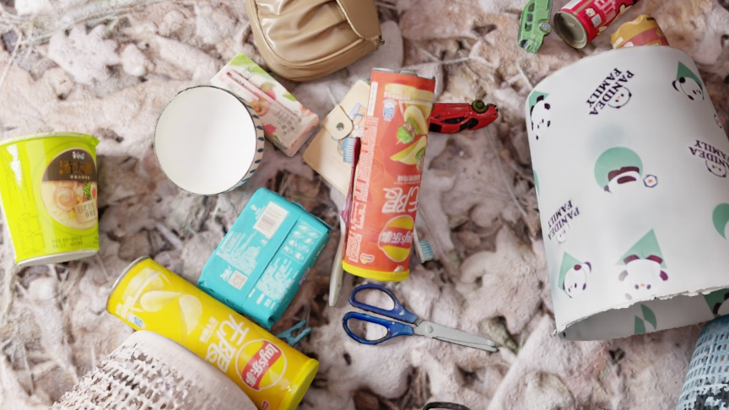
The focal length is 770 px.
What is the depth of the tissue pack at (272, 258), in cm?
82.2
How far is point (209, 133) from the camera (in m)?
0.81
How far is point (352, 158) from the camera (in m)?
0.83
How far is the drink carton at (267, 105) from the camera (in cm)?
87.5
